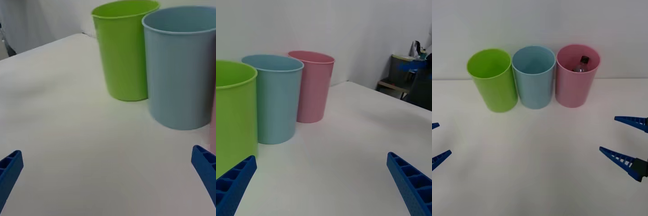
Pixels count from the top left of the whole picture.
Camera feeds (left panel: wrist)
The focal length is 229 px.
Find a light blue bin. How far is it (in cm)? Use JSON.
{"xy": [184, 66], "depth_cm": 39.8}
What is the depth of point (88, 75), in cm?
73.4
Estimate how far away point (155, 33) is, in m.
0.394
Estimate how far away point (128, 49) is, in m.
0.509
